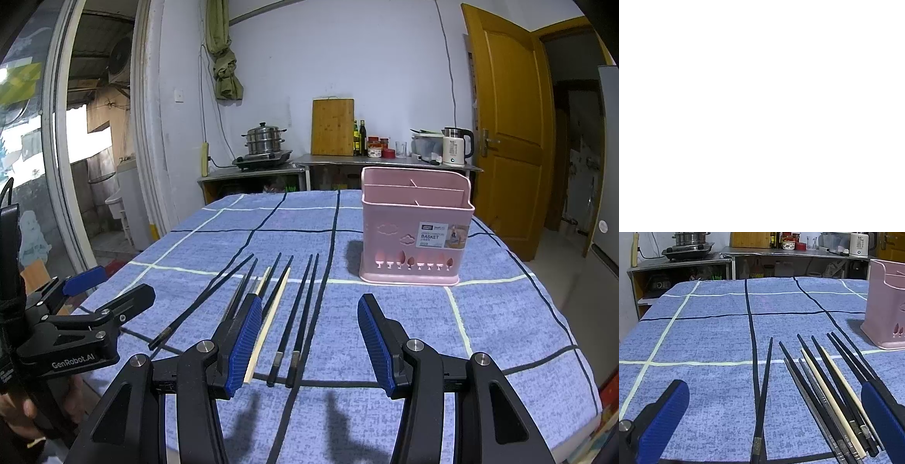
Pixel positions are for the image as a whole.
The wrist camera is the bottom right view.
[INFO] depth offset the electric kettle seen at (x=860, y=244) relative to the spot at (x=825, y=318): 81.6 cm.
[INFO] depth offset the spot at (x=873, y=255) relative to the spot at (x=904, y=399): 113.8 cm.
[INFO] depth offset the spot at (x=839, y=339) relative to the spot at (x=784, y=451): 16.5 cm.
[INFO] depth offset the spot at (x=836, y=327) relative to the spot at (x=764, y=401): 15.0 cm.
[INFO] real distance the steel counter seen at (x=794, y=254) to the electric kettle seen at (x=860, y=244): 49.9 cm.
[INFO] distance from camera to the steel counter seen at (x=794, y=254): 124.8 cm.
